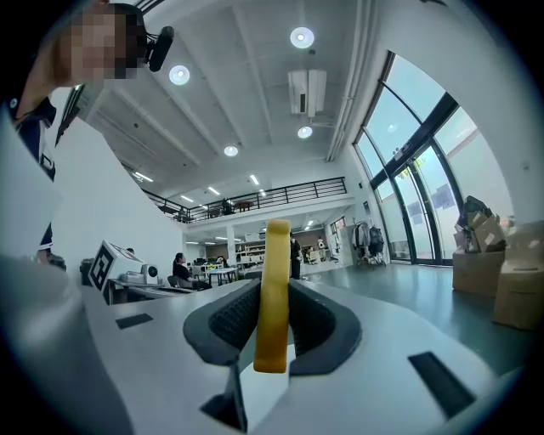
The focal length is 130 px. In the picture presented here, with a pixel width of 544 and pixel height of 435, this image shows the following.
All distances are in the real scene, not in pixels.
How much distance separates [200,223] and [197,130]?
4.089 m

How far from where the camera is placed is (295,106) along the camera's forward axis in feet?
10.906

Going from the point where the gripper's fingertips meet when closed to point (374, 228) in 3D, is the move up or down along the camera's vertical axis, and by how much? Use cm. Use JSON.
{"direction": "down", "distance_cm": 31.0}

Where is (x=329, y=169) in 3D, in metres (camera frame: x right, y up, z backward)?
(2.563, 2.151, -5.425)

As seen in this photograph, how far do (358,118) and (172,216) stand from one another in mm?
8651

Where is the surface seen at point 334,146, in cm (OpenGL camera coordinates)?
(251.8, 288.6, -462.9)

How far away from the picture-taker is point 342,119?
10.990ft

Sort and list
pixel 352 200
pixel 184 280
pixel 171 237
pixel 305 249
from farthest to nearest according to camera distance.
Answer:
pixel 305 249
pixel 352 200
pixel 171 237
pixel 184 280

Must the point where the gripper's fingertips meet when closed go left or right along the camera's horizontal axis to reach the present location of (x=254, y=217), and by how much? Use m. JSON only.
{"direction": "left", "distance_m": 0.761}

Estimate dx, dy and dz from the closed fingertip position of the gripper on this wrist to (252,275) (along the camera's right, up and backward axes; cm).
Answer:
(-30.5, -84.9, -172.1)

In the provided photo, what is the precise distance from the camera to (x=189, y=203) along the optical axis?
8431mm

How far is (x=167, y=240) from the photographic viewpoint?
9.630ft

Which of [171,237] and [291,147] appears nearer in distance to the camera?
[171,237]

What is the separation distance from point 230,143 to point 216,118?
1.381 meters

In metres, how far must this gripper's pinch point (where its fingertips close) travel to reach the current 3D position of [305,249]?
7.779

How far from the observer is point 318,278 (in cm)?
374.5

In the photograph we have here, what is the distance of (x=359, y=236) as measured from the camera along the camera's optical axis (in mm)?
3592

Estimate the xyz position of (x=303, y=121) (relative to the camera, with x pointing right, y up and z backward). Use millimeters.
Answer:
(1211, 3879, -4502)

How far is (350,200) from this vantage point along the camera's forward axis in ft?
15.450

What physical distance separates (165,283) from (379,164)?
6.912 m

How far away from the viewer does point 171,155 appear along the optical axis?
4.971 m

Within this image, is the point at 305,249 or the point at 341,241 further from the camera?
the point at 305,249

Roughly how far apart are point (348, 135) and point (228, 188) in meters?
6.882

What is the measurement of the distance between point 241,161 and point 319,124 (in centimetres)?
380.5

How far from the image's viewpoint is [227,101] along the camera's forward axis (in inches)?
136.71

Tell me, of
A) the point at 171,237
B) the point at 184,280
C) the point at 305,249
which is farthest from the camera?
the point at 305,249

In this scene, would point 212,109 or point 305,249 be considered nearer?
point 212,109
